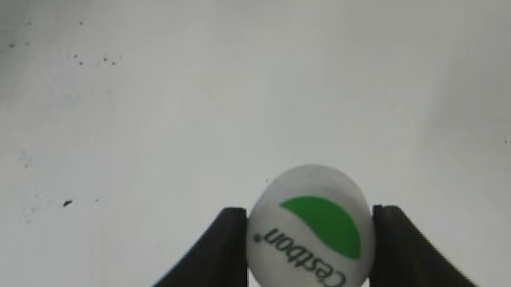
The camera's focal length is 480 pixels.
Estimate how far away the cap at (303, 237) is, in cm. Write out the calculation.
True size ≈ 2.9 cm
Endpoints: (247, 237), (374, 237)
Size in pixels = 374 − 247 = 127 px
Depth = focal length × true size ÷ size in pixels = 480 × 2.9 ÷ 127 = 11.0 cm
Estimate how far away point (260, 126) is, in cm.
17.7
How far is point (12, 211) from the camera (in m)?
0.187
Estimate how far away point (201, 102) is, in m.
0.177
